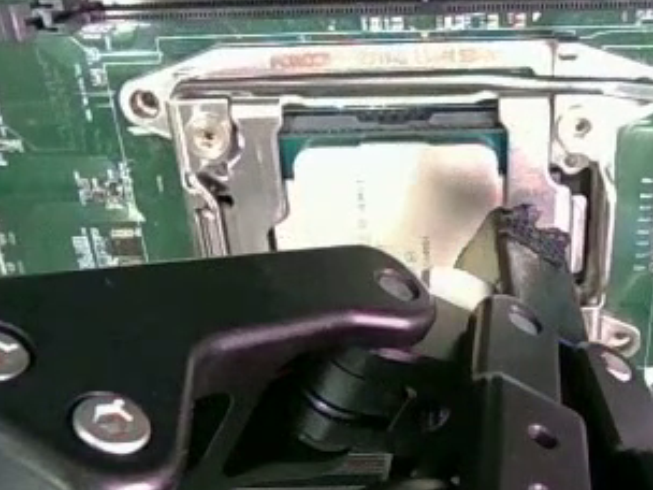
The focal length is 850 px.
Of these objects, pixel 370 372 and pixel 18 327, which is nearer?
pixel 18 327

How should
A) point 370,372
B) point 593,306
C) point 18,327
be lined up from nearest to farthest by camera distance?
point 18,327 < point 370,372 < point 593,306

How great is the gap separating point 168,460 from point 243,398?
0.026m

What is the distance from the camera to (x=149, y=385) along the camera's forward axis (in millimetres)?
80

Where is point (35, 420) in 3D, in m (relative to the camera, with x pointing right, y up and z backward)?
(-0.023, -0.014, -0.072)

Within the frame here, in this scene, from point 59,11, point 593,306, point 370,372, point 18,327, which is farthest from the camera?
point 593,306

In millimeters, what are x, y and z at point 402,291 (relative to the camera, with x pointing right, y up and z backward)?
(10, -6, -114)

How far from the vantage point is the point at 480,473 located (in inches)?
3.22

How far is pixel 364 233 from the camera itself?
167 mm

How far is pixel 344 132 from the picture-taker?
0.160 metres

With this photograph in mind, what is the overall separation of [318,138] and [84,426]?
9.6 cm

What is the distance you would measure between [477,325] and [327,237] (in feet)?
0.189

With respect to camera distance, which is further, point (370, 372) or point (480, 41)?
point (480, 41)

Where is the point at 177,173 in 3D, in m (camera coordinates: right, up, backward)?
(-0.029, 0.014, -0.175)

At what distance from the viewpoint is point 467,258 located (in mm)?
155

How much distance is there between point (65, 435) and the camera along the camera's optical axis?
0.236 ft

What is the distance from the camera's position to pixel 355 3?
0.154 meters

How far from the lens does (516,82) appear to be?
154 millimetres

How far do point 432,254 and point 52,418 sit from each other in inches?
4.11

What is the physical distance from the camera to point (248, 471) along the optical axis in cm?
10.3

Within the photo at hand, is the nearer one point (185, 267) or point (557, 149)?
point (185, 267)
